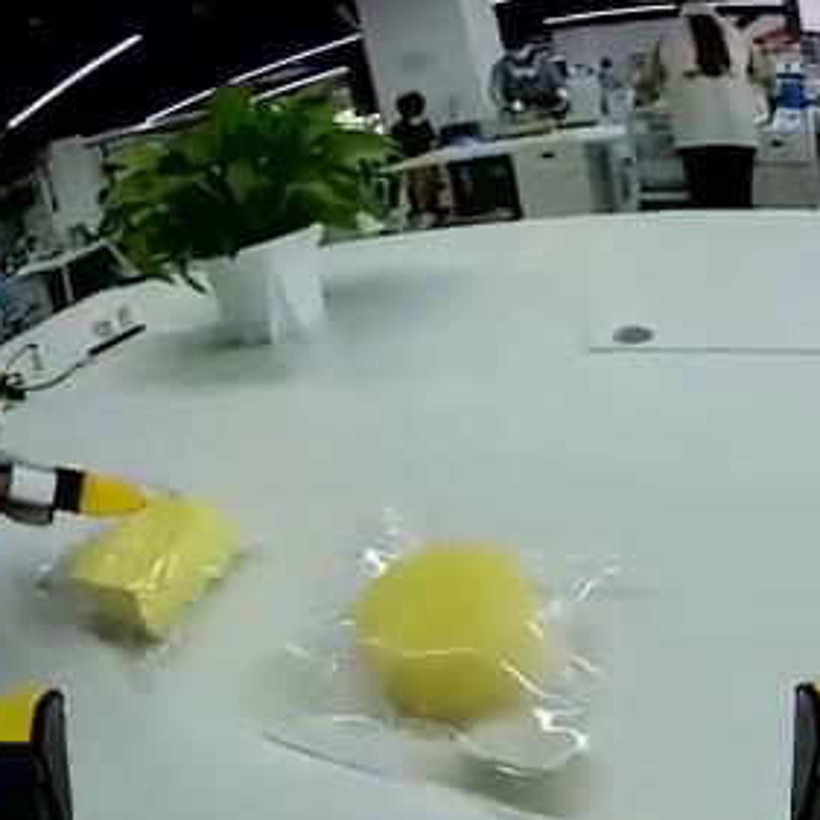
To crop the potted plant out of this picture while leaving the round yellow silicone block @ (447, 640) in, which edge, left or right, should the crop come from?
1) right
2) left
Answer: 2
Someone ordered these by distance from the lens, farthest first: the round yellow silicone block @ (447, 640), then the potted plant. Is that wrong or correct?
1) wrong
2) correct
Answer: 1
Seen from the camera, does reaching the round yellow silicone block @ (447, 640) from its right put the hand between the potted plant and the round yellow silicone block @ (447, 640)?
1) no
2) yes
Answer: 1
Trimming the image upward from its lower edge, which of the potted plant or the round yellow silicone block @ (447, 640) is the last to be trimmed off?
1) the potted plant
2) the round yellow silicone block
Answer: 1
